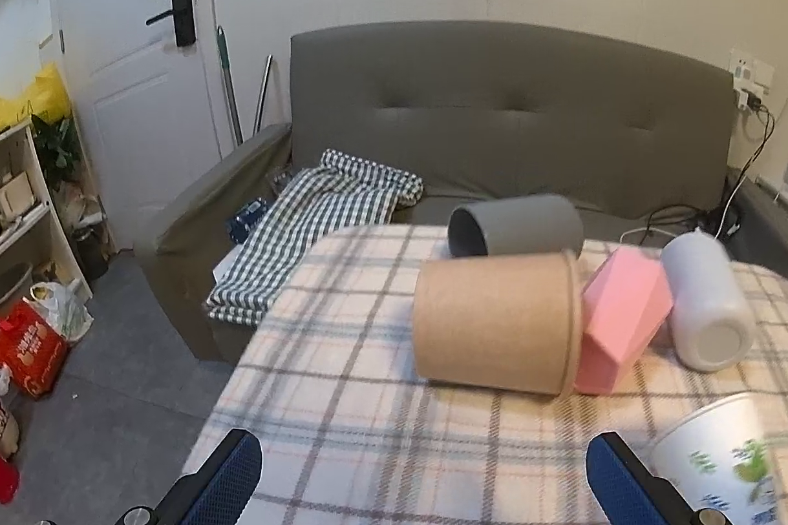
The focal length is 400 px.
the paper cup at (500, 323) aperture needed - 9 centimeters
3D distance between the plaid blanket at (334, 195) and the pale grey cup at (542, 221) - 61 centimeters
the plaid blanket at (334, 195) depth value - 80 centimeters
